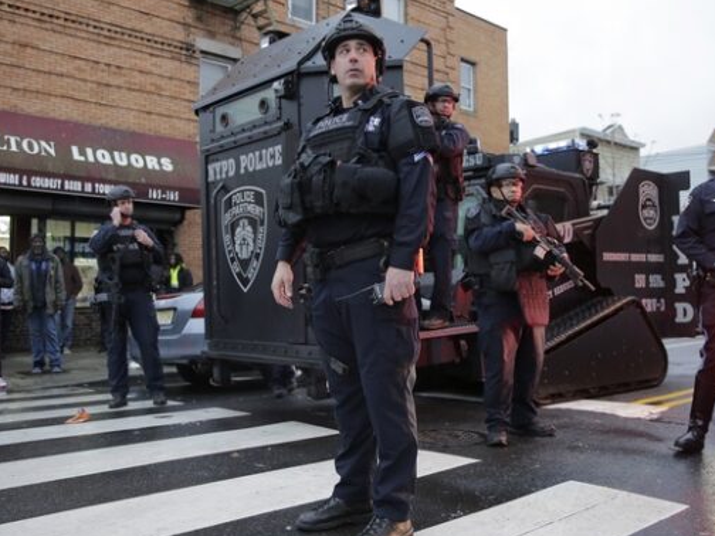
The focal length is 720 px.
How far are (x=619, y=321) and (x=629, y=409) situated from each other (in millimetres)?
980

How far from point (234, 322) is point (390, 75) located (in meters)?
2.54

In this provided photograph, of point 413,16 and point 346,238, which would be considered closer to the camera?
point 346,238

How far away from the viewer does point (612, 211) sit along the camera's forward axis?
282 inches

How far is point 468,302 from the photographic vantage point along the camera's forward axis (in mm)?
6410

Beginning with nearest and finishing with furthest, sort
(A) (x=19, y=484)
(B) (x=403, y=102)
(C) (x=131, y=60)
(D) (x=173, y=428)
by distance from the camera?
(B) (x=403, y=102)
(A) (x=19, y=484)
(D) (x=173, y=428)
(C) (x=131, y=60)

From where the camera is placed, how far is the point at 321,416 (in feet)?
20.1

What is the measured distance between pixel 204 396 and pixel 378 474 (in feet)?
16.7

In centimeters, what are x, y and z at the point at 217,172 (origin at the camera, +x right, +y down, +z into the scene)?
(-126, -86, 650)

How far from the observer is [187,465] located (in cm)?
451

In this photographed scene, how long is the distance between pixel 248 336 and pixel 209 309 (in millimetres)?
669

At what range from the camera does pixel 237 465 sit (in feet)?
14.7

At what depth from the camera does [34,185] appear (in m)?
11.7

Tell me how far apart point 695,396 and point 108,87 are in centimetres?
1189

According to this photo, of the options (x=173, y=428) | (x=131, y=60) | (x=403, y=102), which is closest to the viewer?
(x=403, y=102)

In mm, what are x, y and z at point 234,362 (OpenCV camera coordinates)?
(-1089, 838, 6414)

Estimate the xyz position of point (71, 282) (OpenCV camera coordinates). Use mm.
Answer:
(-4878, 254, 12384)

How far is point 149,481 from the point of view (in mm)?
4174

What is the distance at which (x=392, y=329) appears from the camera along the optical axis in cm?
302

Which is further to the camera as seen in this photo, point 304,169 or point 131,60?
point 131,60

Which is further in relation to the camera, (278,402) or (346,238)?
(278,402)

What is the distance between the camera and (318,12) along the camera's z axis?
16528 millimetres

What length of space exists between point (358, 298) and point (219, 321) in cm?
370
